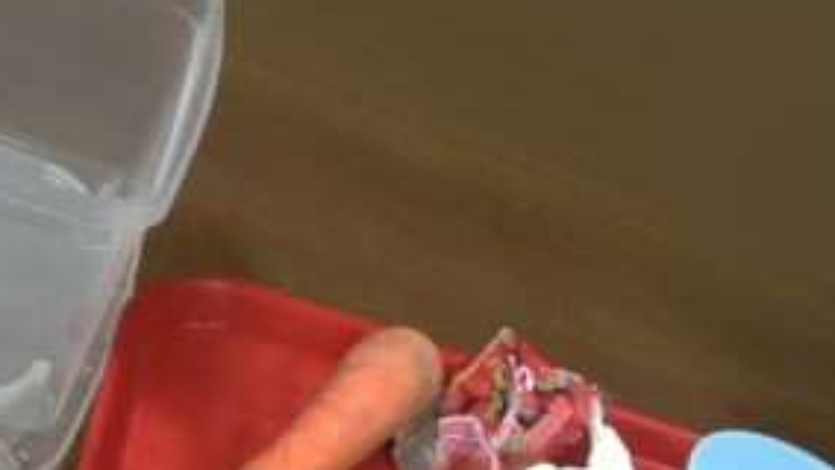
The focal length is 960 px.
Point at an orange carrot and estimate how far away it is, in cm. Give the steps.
Pixel: (386, 383)
Edge pixels: (297, 417), (349, 469)
Apparent size = sqrt((349 - 297)^2 + (469 - 417)^2) = 74 px
Real size ≈ 2.5 cm
Depth = focal length * real size / apparent size = 960 * 2.5 / 74 = 32.4 cm
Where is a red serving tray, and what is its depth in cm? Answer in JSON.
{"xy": [227, 351], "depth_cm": 37.6}
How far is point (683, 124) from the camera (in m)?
0.60
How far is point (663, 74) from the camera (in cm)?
58.3
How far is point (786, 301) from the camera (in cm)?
63.5
